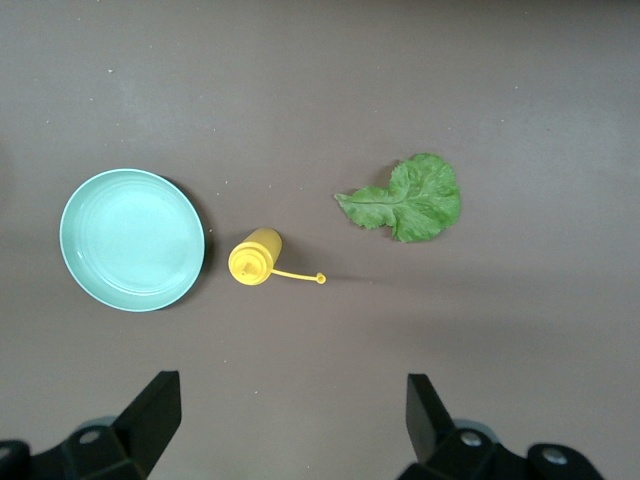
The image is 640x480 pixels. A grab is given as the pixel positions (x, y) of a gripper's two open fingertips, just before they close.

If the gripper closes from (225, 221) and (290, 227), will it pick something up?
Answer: No

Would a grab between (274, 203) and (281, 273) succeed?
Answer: No

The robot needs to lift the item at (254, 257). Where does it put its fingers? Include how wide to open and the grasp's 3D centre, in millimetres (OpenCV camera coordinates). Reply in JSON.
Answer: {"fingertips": [[247, 288], [260, 230]], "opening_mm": 67, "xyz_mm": [-76, 20, 430]}

